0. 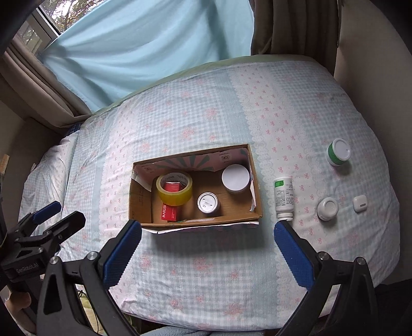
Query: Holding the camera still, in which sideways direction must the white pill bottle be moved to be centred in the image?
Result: Left.
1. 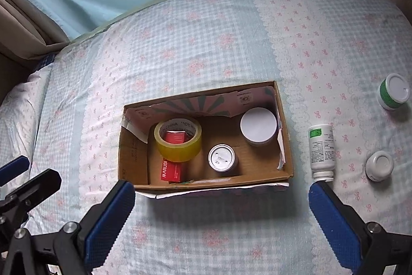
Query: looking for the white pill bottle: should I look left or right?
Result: Right.
